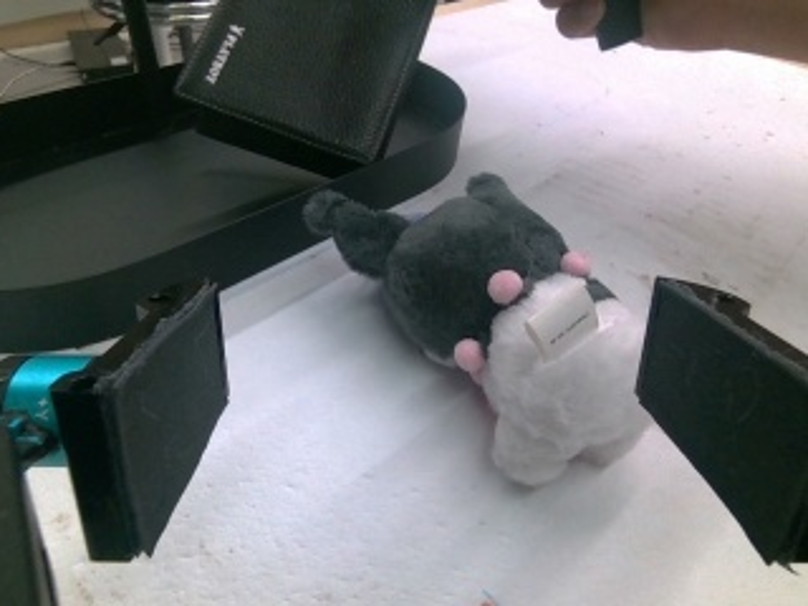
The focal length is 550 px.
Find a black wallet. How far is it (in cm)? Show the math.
Position in the image: (296, 71)
Edge pixels: (205, 30), (401, 95)
Apparent size = √((401 − 205)² + (95 − 30)²) = 206 px
Physical size ≈ 8.9 cm
Depth = focal length × physical size ÷ apparent size = 550 × 8.9 ÷ 206 = 23.8 cm
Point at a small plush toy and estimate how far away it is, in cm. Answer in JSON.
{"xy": [496, 301], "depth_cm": 16.6}
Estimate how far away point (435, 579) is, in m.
0.146
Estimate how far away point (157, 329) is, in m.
0.083
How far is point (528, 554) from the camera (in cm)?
15.2
